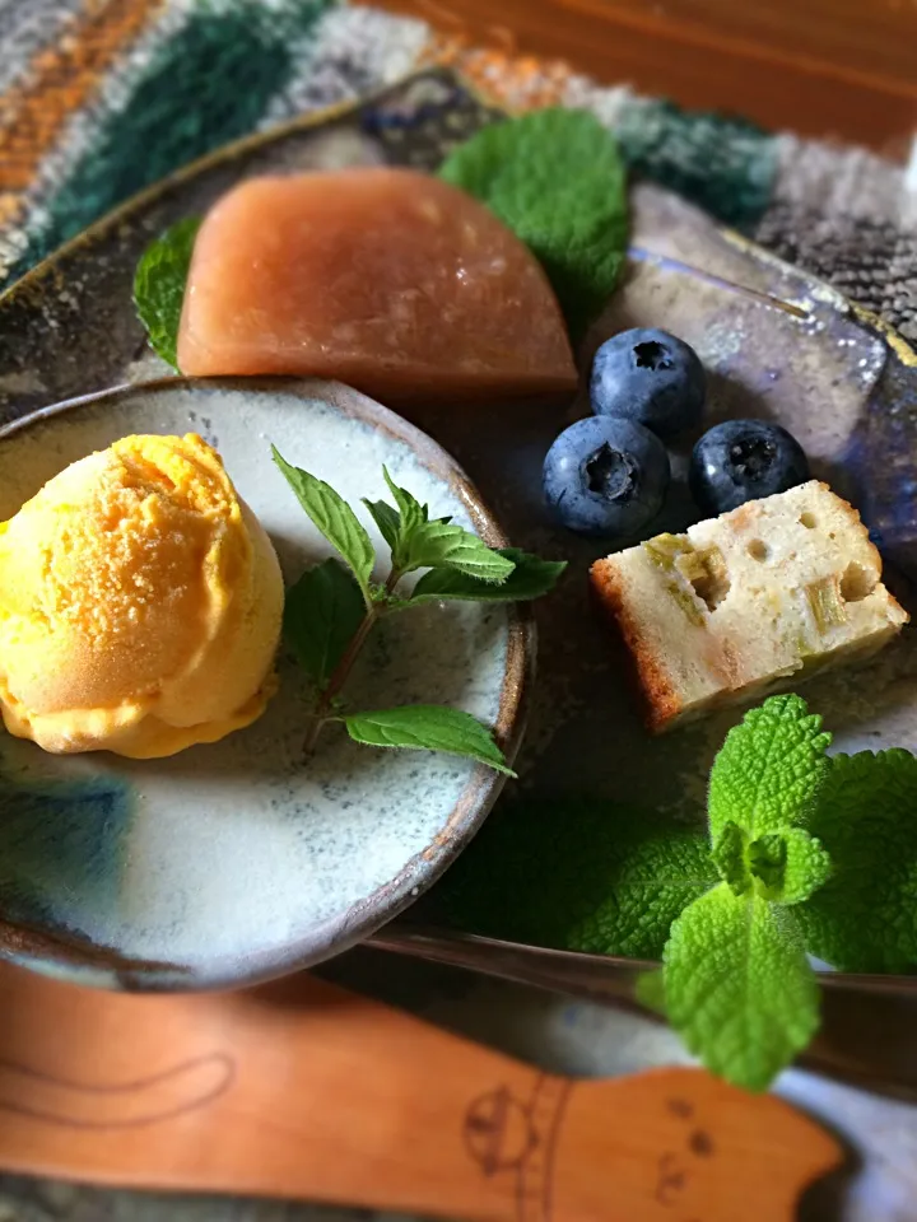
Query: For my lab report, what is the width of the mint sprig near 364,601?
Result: around 3.4cm
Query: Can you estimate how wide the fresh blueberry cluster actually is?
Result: around 3.2cm
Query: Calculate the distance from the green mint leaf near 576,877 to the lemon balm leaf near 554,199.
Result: around 10.0cm
